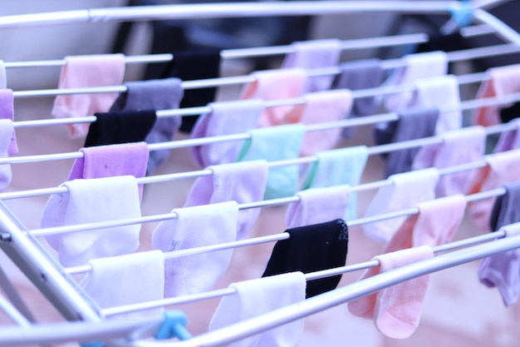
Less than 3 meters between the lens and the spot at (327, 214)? yes
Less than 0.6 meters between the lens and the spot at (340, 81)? no
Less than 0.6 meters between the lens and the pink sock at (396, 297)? no
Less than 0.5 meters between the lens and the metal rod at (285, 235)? no
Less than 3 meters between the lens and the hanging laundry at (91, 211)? yes
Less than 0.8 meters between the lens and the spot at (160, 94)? no
